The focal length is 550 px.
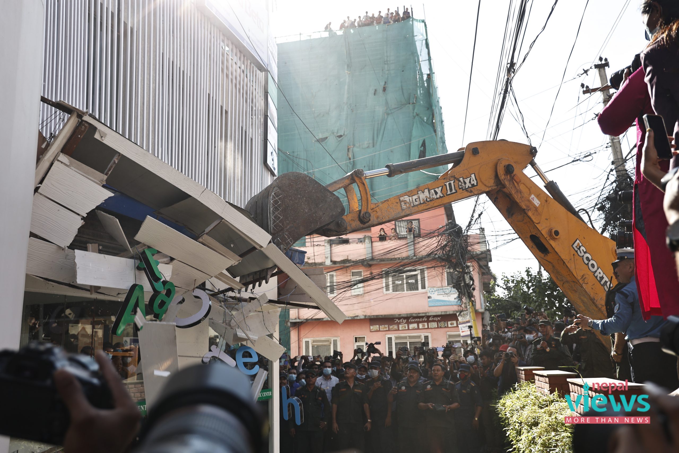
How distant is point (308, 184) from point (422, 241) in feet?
75.6

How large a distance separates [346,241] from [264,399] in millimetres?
22200

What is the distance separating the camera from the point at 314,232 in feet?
21.3

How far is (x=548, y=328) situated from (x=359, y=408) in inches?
155

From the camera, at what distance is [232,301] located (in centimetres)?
692

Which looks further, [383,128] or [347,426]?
[383,128]

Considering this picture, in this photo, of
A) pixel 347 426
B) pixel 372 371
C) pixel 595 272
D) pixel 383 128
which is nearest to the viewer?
pixel 595 272

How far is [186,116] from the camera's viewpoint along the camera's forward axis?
24.6ft

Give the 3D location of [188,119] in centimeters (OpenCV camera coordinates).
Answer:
(-208, -147, 754)

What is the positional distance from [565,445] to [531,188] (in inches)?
156

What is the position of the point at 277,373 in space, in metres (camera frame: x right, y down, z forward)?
(-1.01, 2.42, 9.02)

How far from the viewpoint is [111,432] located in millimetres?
922

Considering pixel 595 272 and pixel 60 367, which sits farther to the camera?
pixel 595 272

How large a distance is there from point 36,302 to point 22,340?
0.37m

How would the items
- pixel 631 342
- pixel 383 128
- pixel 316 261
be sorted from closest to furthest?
pixel 631 342
pixel 383 128
pixel 316 261

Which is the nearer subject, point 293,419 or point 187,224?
point 187,224

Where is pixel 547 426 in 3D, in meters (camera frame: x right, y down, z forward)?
(2.01, 1.94, 5.31)

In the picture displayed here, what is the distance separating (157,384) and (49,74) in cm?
286

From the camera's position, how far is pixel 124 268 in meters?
4.48

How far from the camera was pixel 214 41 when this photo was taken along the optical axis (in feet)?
27.6

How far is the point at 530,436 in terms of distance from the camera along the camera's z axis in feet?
18.2

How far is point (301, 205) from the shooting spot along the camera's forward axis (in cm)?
632

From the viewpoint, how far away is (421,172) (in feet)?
85.4
